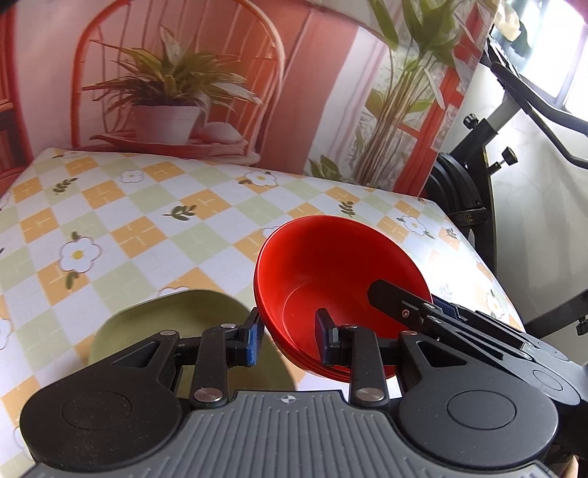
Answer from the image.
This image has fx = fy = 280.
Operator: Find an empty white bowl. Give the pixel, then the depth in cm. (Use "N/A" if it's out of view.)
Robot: N/A
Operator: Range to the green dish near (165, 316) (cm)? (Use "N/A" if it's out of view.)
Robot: 21.1 cm, roughly.
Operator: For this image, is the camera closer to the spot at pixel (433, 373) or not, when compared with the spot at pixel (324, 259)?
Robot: Yes
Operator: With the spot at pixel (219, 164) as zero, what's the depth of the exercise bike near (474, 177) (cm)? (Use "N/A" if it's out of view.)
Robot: Looks like 22.0 cm.
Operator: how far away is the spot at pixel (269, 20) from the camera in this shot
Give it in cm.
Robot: The depth is 36.0 cm.
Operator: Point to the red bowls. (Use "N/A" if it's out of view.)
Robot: (331, 265)
